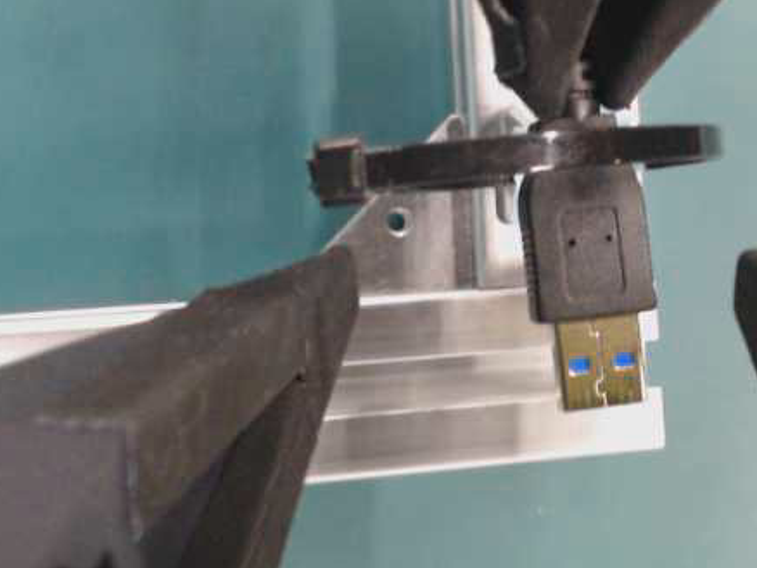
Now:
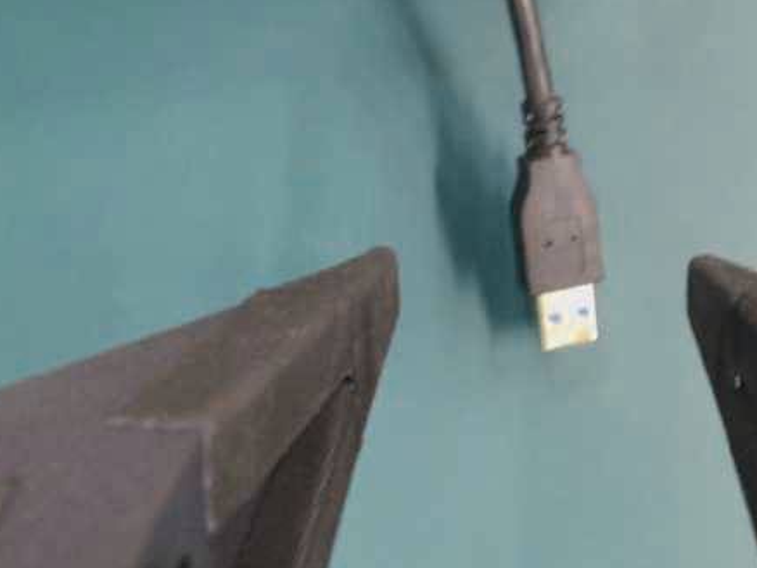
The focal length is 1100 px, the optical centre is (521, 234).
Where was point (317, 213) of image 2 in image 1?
out of view
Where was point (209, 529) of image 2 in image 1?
on the gripper
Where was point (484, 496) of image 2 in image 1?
out of view
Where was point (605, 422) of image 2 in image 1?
out of view
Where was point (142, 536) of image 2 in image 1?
on the gripper
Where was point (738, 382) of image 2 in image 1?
on the gripper
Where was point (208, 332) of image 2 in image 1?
on the gripper
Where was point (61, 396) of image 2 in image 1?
on the gripper
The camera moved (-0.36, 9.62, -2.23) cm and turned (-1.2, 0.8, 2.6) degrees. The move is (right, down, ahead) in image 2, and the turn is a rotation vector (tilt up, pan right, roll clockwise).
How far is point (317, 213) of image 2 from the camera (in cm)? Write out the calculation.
Match in image 1: out of view, so can't triangulate
Estimated depth ~ 22.9 cm
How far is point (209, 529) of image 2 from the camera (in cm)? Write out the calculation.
Match in image 1: it moves with the camera, so can't triangulate
Estimated depth ~ 8.8 cm
